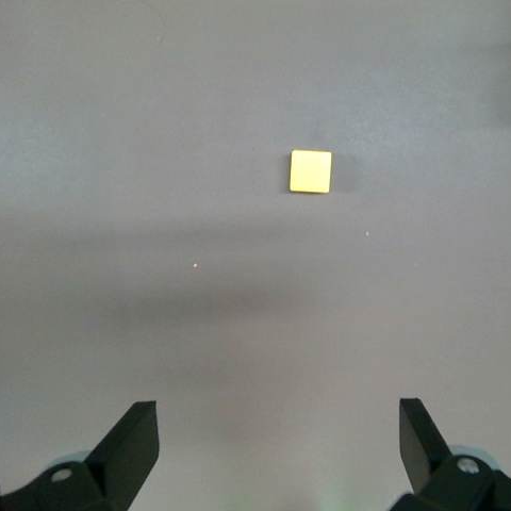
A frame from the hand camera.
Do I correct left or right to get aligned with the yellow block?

right

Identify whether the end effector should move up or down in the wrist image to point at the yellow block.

up

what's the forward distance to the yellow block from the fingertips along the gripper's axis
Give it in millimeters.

366 mm

